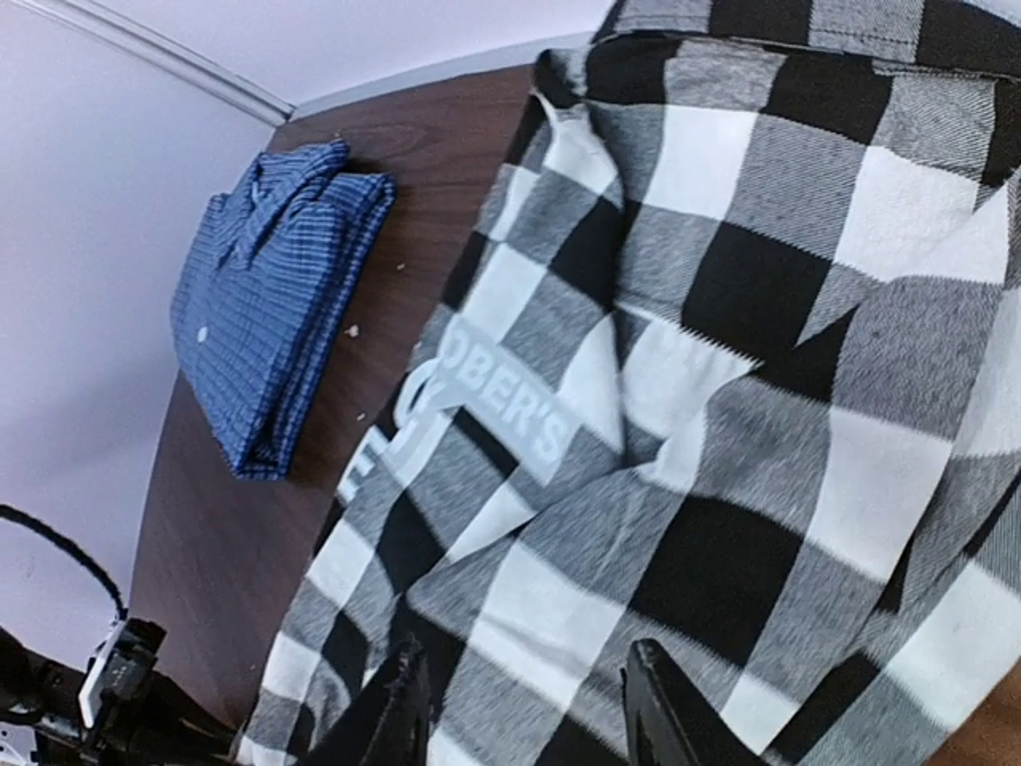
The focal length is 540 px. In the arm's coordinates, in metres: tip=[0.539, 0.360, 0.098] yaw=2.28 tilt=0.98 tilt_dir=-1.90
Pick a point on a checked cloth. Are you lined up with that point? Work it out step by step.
Checked cloth: at (704, 414)
Spot straight below the gripper: (661, 636)
Offset right in the image: about 0.018 m
Offset up in the image: about 0.062 m
Image right, in the arm's axes = (cos(yaw), sin(yaw)) = (cos(2.28), sin(2.28)) = (-0.651, 0.759)
Image up, in the arm's axes = (-sin(yaw), cos(yaw)) = (-0.759, -0.651)
Move = offset right * image right + offset up * image up = 0.018 * (-0.651, 0.759) + 0.062 * (-0.759, -0.651) = (-0.059, -0.027) m
New position = tip + move = (0.539, 0.360) + (-0.059, -0.027) = (0.480, 0.333) m
Length of the move = sqrt((-0.059)^2 + (-0.027)^2) = 0.065 m
Lined up (within 0.02 m)? 0.065 >= 0.02, so no
